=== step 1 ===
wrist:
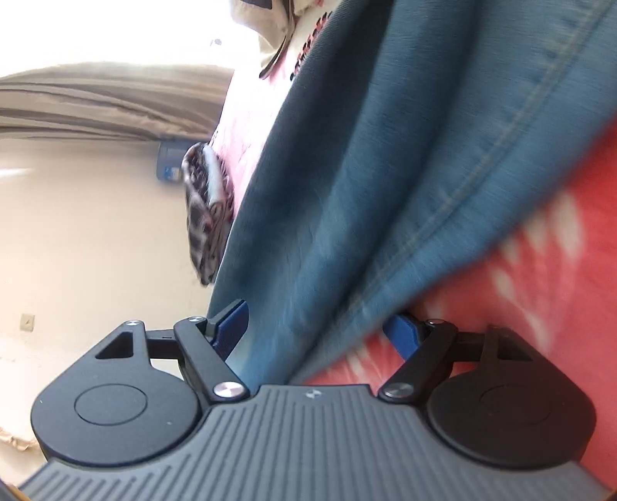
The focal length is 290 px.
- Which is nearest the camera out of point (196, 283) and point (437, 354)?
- Point (437, 354)
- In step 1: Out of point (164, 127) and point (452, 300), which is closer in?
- Point (452, 300)
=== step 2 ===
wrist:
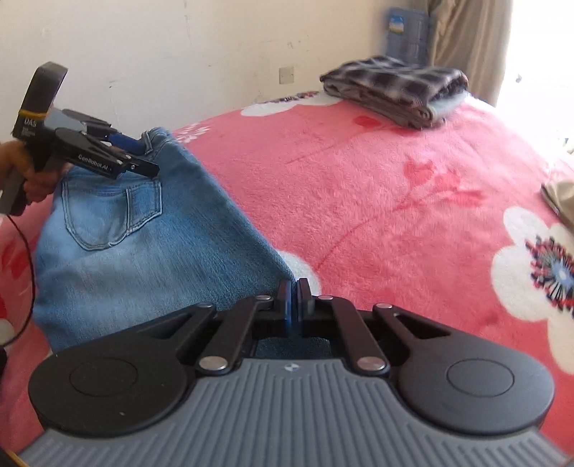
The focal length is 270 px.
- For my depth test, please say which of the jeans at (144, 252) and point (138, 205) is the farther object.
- Point (138, 205)
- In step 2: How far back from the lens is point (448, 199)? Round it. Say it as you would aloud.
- Twenty-two centimetres
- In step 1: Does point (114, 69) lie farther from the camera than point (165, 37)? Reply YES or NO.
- NO
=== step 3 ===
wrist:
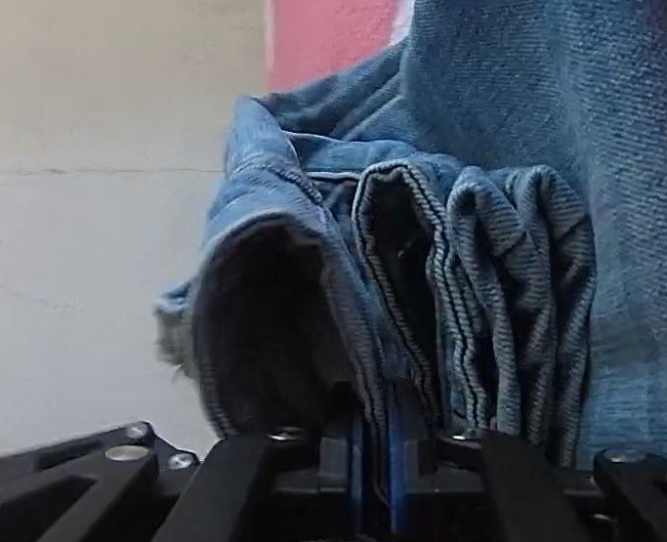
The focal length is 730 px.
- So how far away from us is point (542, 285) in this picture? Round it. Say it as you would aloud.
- Twelve centimetres
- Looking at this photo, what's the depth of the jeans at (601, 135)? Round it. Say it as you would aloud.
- Eleven centimetres
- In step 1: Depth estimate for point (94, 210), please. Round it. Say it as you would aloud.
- One hundred thirty-four centimetres
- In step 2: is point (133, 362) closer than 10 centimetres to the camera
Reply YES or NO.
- YES
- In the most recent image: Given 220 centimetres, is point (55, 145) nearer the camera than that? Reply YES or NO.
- YES
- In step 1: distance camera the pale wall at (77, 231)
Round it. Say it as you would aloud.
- One hundred twenty-three centimetres
